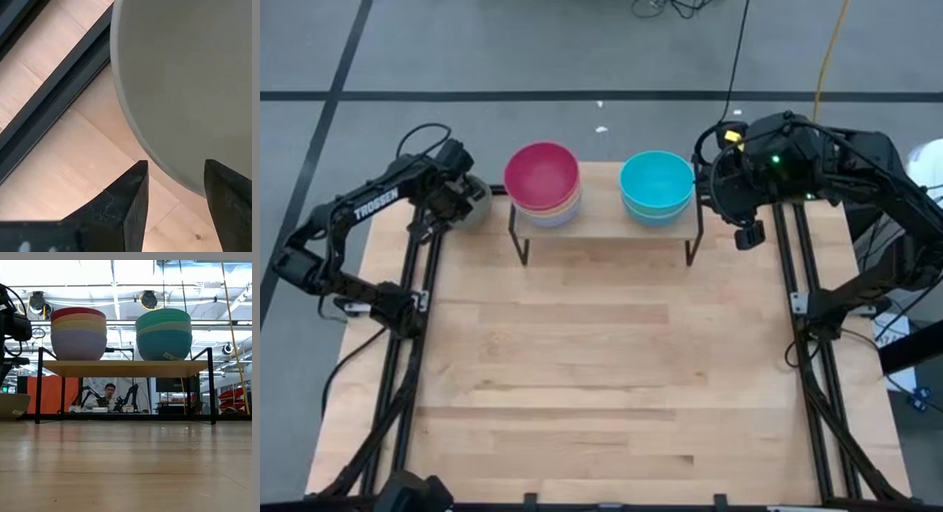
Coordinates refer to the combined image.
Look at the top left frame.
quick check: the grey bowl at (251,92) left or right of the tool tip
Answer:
I'm going with right.
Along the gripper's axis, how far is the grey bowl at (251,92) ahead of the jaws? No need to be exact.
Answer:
It's 6 cm.
